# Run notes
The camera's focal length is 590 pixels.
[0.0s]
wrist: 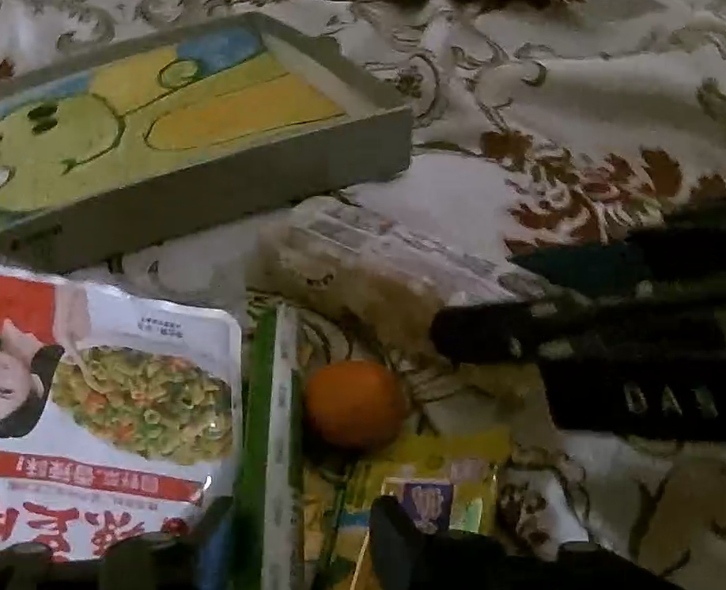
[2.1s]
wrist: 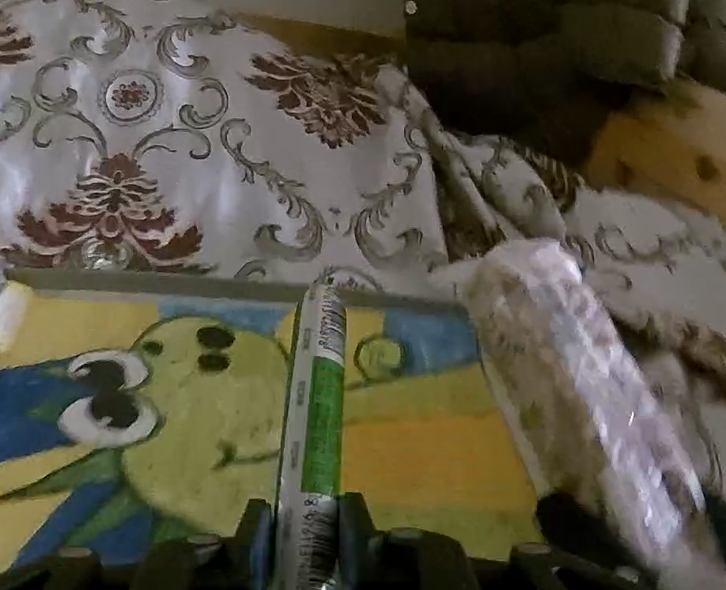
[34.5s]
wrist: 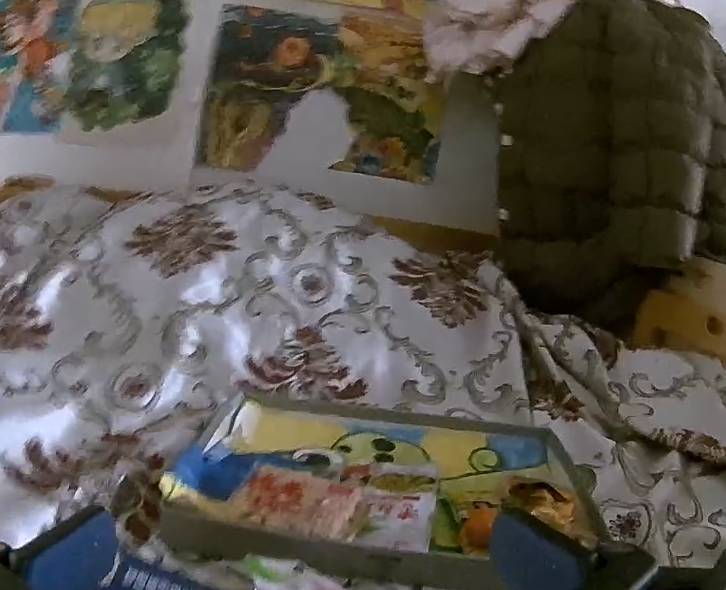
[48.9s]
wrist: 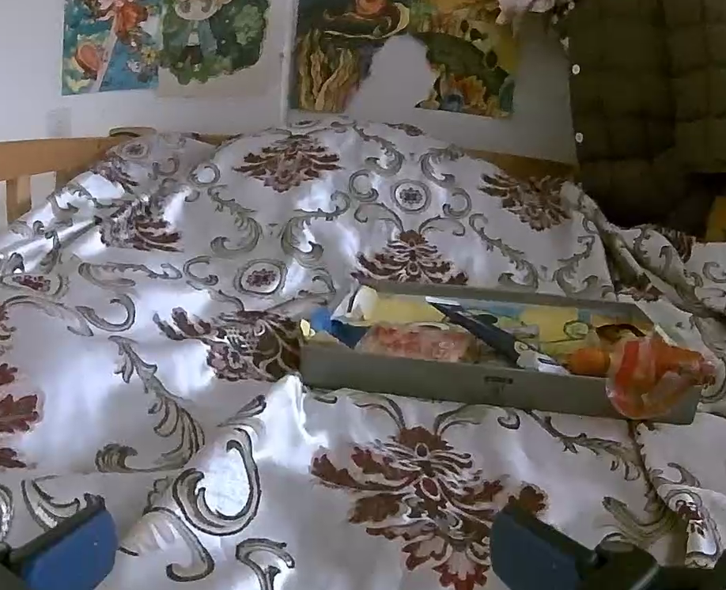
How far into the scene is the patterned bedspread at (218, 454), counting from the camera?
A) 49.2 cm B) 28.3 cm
B) 28.3 cm
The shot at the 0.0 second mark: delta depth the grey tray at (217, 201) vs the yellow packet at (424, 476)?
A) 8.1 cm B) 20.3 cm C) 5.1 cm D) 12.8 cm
A) 8.1 cm
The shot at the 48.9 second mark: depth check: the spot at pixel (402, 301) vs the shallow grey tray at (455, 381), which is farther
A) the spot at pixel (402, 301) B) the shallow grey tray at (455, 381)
A) the spot at pixel (402, 301)
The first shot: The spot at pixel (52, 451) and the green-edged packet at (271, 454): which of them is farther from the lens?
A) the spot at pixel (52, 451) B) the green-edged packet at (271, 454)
B) the green-edged packet at (271, 454)
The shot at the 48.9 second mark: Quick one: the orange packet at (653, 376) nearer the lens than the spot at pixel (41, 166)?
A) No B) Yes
B) Yes
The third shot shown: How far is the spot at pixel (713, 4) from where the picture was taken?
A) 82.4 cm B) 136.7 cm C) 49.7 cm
B) 136.7 cm
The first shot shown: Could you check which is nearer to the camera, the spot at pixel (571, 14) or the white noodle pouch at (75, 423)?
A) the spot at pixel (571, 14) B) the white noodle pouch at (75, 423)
B) the white noodle pouch at (75, 423)
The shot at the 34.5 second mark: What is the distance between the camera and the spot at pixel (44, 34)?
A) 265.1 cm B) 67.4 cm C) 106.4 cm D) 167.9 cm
C) 106.4 cm
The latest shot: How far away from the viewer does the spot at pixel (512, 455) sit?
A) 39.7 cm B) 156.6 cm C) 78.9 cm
A) 39.7 cm
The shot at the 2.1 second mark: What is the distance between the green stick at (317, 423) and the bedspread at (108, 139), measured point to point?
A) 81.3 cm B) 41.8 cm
B) 41.8 cm
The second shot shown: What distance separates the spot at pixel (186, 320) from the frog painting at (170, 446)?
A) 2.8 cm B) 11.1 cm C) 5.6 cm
B) 11.1 cm
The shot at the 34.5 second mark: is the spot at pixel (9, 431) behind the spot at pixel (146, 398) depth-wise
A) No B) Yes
A) No
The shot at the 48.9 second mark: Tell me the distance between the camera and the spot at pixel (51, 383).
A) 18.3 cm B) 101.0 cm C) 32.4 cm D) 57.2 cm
C) 32.4 cm
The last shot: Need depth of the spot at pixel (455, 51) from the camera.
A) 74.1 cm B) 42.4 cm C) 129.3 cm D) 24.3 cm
C) 129.3 cm
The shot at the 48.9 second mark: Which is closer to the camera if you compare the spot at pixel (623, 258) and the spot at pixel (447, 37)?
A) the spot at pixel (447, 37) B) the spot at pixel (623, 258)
B) the spot at pixel (623, 258)
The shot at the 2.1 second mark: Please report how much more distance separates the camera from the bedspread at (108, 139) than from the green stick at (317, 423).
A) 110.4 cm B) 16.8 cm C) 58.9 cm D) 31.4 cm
D) 31.4 cm
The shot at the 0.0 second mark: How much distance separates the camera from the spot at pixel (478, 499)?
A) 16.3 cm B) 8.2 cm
A) 16.3 cm
